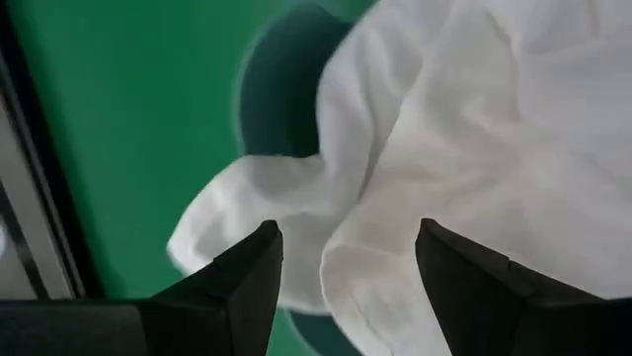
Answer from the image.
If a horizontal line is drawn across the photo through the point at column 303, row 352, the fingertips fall above it.
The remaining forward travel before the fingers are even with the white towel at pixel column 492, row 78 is 5.3 centimetres.
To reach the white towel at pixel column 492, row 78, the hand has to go right.
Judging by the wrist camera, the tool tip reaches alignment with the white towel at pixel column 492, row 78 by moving up.
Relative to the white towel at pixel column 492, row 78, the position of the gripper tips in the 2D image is lower.
